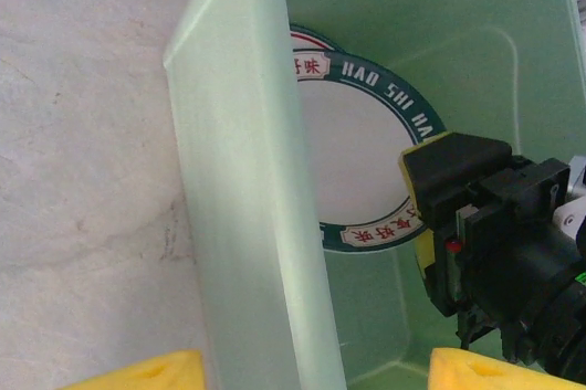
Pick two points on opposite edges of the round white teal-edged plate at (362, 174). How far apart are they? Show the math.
Actual size ≈ 13.6 cm
Opposite edges: (363, 58), (393, 246)
Size in the image = √((393 - 363)² + (246 - 58)²) = 190 px
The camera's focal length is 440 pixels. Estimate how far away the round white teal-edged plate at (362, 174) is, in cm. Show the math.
Depth = focal length · actual size / size in the image = 440 · 13.6 / 190 = 31.5 cm
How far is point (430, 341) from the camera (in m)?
0.412
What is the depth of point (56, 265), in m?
0.272
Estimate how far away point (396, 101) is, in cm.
31.5
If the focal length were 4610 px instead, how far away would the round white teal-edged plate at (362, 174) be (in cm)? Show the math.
Depth = focal length · actual size / size in the image = 4610 · 13.6 / 190 = 330.0 cm
